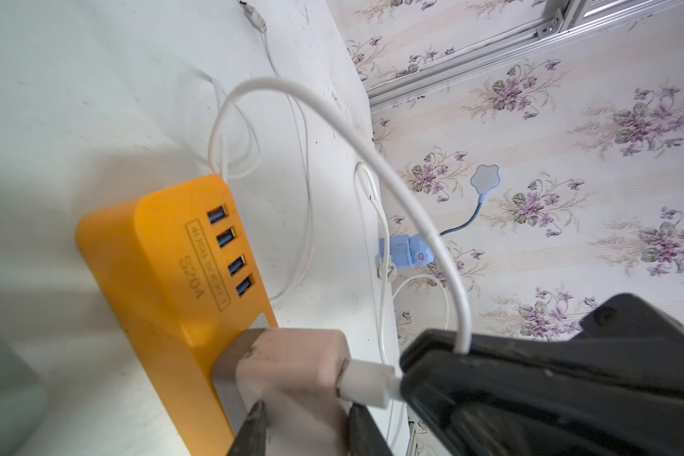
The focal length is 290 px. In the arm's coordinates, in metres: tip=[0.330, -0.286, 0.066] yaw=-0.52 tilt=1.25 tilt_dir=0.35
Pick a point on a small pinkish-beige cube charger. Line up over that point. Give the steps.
Small pinkish-beige cube charger: at (293, 376)
Spot straight below the gripper: (310, 414)
Error right in the picture ≈ -0.016 m
Error up in the picture ≈ 0.012 m
Picture right, in the arm's axes = (cos(yaw), sin(yaw)) = (cos(-0.52), sin(-0.52)) = (0.868, -0.497)
Picture up, in the arm's axes = (-sin(yaw), cos(yaw)) = (0.497, 0.868)
Move = error right · picture right + error up · picture up = -0.016 · (0.868, -0.497) + 0.012 · (0.497, 0.868) = (-0.008, 0.018) m
Goal = tip + move = (0.330, -0.286) + (-0.008, 0.018) = (0.322, -0.268) m
Distance to move = √((-0.008)² + 0.018²) = 0.01970 m
Already lined up (within 0.02 m)? 0.01970 < 0.02, so yes
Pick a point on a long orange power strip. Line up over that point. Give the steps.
Long orange power strip: at (168, 273)
Spot straight below the gripper: (310, 414)
Error right in the picture ≈ -0.039 m
Error up in the picture ≈ 0.040 m
Picture right, in the arm's axes = (cos(yaw), sin(yaw)) = (cos(-0.52), sin(-0.52)) = (0.868, -0.497)
Picture up, in the arm's axes = (-sin(yaw), cos(yaw)) = (0.497, 0.868)
Move = error right · picture right + error up · picture up = -0.039 · (0.868, -0.497) + 0.040 · (0.497, 0.868) = (-0.014, 0.054) m
Goal = tip + move = (0.330, -0.286) + (-0.014, 0.054) = (0.316, -0.232) m
Distance to move = √((-0.014)² + 0.054²) = 0.056 m
Already lined up (within 0.02 m)? 0.056 ≥ 0.02, so no
